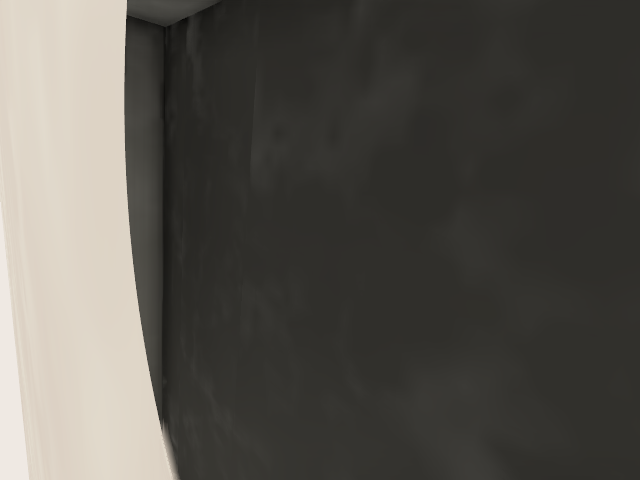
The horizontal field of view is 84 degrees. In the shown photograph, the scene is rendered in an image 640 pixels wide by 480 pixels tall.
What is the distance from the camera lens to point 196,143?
1.015 ft

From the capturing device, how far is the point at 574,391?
11.6 cm

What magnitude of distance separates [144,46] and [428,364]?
1.189 feet

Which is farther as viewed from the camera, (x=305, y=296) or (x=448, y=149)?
(x=305, y=296)

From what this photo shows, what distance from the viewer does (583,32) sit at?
107mm

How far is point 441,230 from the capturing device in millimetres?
146

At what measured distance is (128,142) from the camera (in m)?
0.34

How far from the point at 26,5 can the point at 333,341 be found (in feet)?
0.60

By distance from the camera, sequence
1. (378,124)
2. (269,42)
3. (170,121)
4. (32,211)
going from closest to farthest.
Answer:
(32,211)
(378,124)
(269,42)
(170,121)

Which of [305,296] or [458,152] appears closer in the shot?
[458,152]

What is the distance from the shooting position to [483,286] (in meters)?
0.14

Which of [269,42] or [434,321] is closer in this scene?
[434,321]

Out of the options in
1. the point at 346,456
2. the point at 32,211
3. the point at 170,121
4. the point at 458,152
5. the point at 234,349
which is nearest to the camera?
the point at 32,211

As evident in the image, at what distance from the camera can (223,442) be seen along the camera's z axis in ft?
1.04

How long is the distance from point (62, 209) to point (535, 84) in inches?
5.33

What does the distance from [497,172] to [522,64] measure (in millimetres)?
36

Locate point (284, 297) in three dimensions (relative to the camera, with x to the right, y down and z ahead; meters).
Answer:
(-0.023, 0.037, 0.231)

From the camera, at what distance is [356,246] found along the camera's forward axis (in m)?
0.18

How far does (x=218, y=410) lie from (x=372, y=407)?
0.19 m

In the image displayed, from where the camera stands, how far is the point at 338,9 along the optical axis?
6.99 inches

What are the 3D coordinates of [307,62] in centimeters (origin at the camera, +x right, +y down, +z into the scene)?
(-0.7, -9.8, 19.7)

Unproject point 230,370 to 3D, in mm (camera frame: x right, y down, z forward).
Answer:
(-74, 109, 296)
